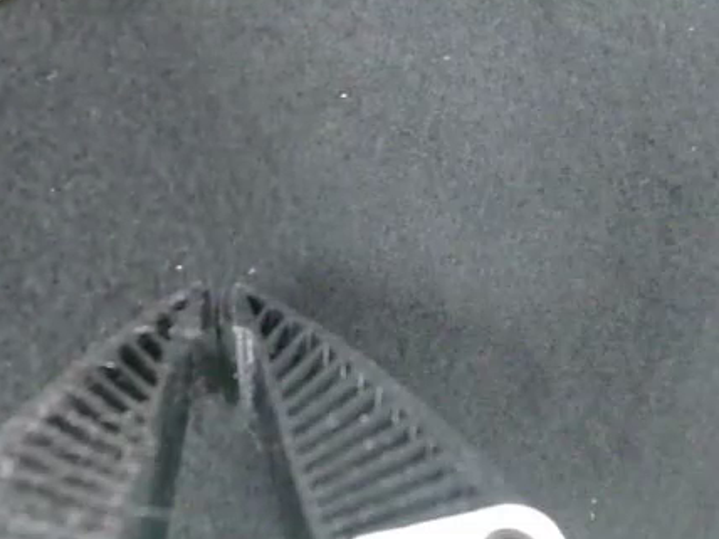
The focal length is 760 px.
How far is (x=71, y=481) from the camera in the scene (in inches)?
3.48

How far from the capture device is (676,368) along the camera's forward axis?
184 millimetres

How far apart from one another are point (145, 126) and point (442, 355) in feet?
0.261

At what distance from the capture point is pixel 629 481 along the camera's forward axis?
179 millimetres

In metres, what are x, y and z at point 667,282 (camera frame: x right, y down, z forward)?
(0.070, 0.003, 0.184)

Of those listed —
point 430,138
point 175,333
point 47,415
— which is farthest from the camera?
point 430,138

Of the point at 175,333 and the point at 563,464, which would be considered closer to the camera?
the point at 175,333

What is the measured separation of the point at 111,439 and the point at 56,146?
77 millimetres

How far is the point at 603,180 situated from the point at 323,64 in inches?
2.75

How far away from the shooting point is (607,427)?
0.178 meters

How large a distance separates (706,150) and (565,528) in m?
0.093

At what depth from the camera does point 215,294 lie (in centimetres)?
15.5

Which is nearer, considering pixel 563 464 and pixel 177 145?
pixel 177 145

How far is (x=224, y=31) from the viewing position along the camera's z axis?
159 millimetres

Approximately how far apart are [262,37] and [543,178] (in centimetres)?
7.1

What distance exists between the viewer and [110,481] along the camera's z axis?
0.291ft

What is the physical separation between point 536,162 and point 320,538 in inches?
4.49

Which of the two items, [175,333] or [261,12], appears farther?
[261,12]

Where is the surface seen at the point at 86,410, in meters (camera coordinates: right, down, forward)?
(-0.036, 0.019, 0.100)

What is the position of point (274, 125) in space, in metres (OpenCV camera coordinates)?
(-0.018, -0.031, 0.161)

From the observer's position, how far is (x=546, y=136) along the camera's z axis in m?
0.178

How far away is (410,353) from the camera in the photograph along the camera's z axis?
16.7 cm

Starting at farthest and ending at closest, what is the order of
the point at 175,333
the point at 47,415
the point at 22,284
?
the point at 22,284
the point at 175,333
the point at 47,415
